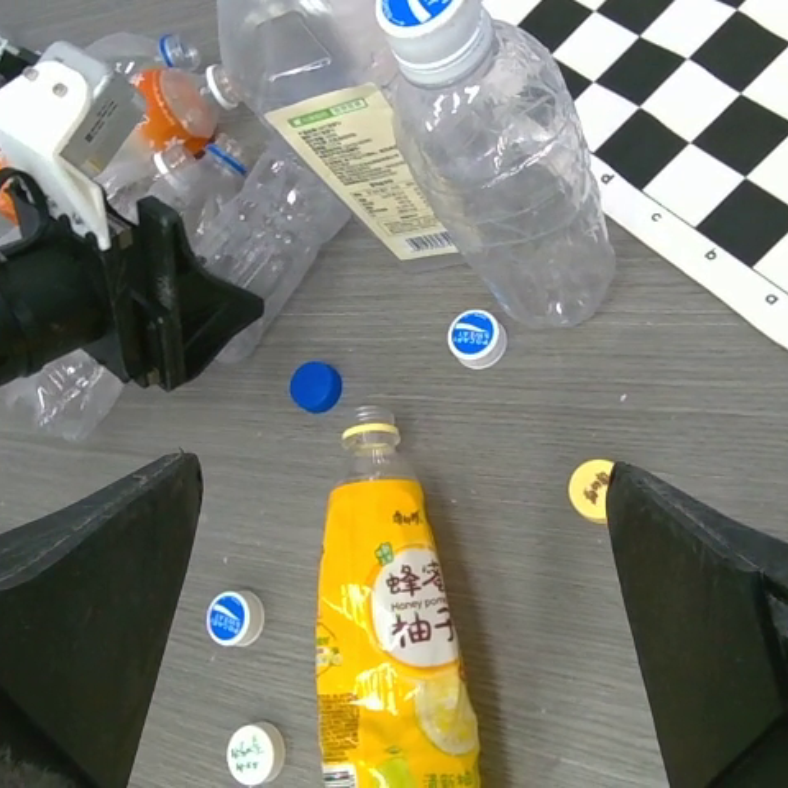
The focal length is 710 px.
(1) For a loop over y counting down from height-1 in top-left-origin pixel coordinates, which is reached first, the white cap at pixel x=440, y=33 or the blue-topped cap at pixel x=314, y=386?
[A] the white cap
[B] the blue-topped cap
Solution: [B] the blue-topped cap
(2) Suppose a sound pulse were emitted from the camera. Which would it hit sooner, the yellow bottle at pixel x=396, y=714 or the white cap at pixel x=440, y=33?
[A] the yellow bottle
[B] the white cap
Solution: [B] the white cap
